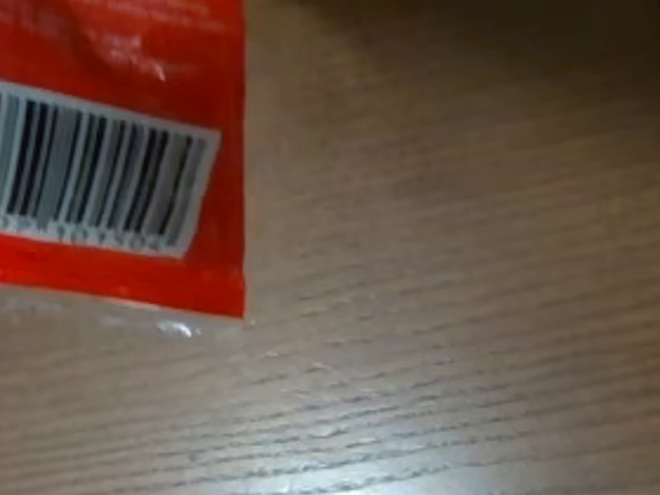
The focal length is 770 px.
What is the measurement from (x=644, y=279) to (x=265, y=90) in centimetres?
11.9

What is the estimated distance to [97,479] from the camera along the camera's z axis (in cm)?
23.5

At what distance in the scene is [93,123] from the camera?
11.0cm

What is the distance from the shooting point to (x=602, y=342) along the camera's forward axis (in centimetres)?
21.1

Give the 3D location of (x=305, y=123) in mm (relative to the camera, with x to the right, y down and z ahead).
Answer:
(-6, -34, 220)

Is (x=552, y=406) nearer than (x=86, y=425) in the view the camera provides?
Yes

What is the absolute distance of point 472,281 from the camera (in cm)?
21.5

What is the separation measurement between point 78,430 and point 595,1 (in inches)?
7.56

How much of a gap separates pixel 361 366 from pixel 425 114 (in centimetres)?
7.4

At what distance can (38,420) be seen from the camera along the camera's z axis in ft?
0.78

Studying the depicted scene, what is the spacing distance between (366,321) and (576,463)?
7.5cm

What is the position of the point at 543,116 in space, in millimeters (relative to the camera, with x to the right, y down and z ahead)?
(59, -36, 210)

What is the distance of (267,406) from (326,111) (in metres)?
0.09

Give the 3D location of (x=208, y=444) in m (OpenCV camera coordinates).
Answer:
(-0.035, 0.058, 0.229)

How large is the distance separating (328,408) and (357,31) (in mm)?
107

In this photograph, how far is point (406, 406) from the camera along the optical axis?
220mm

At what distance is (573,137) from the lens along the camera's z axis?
0.21 metres

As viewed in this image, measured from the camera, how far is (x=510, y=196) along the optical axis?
8.37 inches

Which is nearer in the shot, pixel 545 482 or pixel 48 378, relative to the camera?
pixel 545 482

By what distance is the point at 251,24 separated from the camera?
22.1 centimetres

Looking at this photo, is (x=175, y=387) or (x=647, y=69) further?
(x=175, y=387)
